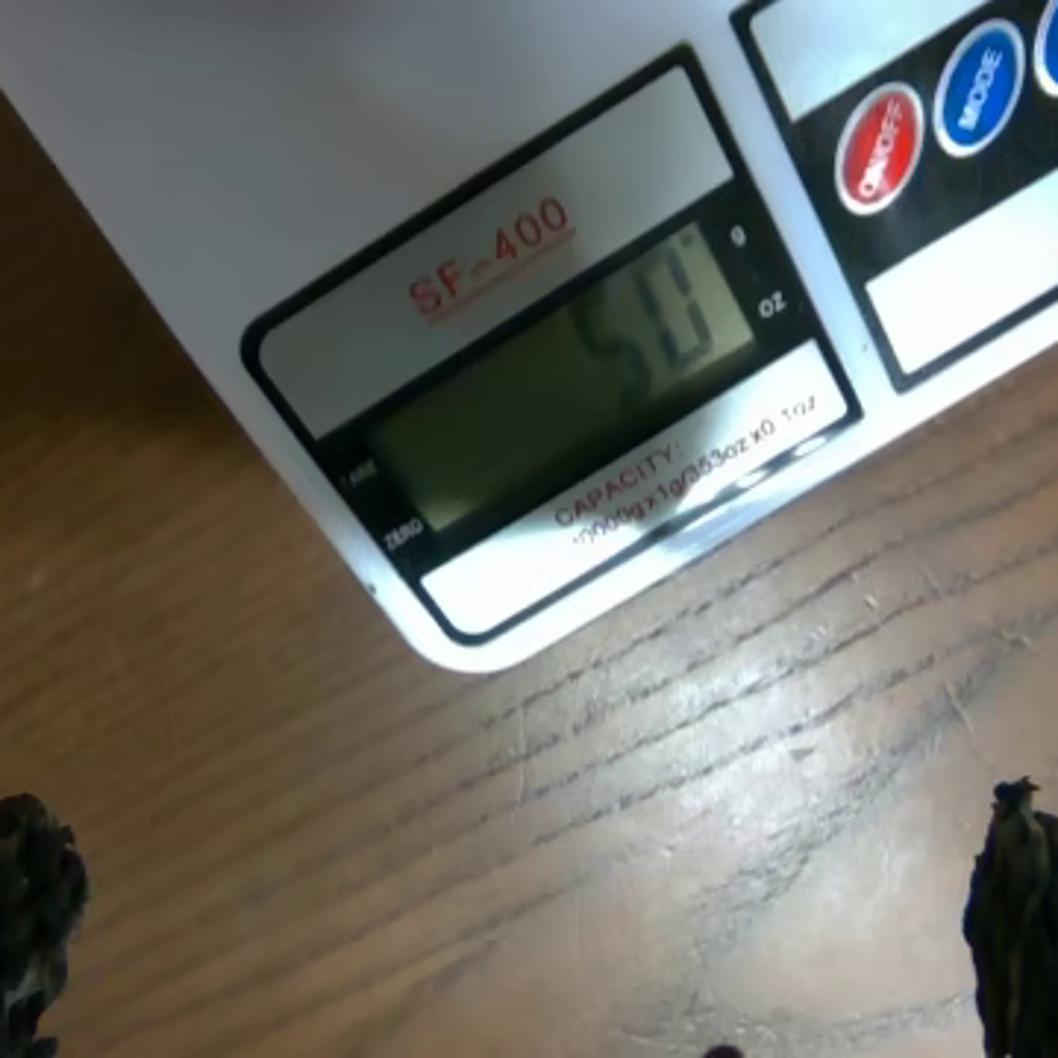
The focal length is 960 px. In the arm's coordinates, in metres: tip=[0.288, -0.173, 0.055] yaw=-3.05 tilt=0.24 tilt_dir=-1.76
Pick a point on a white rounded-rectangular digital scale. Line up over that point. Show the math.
White rounded-rectangular digital scale: at (580, 254)
Going straight down, the gripper lands at: (502, 678)
Gap right in the picture ≈ 0.010 m
Gap up in the picture ≈ 0.061 m
Picture right, in the arm's axes = (cos(yaw), sin(yaw)) = (cos(-3.05), sin(-3.05)) = (-0.996, -0.091)
Picture up, in the arm's axes = (-sin(yaw), cos(yaw)) = (0.091, -0.996)
Move = gap right * picture right + gap up * picture up = 0.010 * (-0.996, -0.091) + 0.061 * (0.091, -0.996) = (-0.004, -0.062) m
New position = tip + move = (0.288, -0.173) + (-0.004, -0.062) = (0.284, -0.235) m
Length of the move = sqrt((-0.004)^2 + (-0.062)^2) = 0.062 m
Lined up already (within 0.02 m)? 0.062 >= 0.02, so no
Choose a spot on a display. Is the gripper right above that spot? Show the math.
Display: at (595, 377)
Going straight down, the gripper lands at: (502, 678)
Gap right in the picture ≈ 0.012 m
Gap up in the picture ≈ 0.045 m
Picture right, in the arm's axes = (cos(yaw), sin(yaw)) = (cos(-3.05), sin(-3.05)) = (-0.996, -0.091)
Picture up, in the arm's axes = (-sin(yaw), cos(yaw)) = (0.091, -0.996)
Move = gap right * picture right + gap up * picture up = 0.012 * (-0.996, -0.091) + 0.045 * (0.091, -0.996) = (-0.008, -0.046) m
New position = tip + move = (0.288, -0.173) + (-0.008, -0.046) = (0.280, -0.219) m
Length of the move = sqrt((-0.008)^2 + (-0.046)^2) = 0.047 m
Lined up (within 0.02 m)? 0.047 >= 0.02, so no
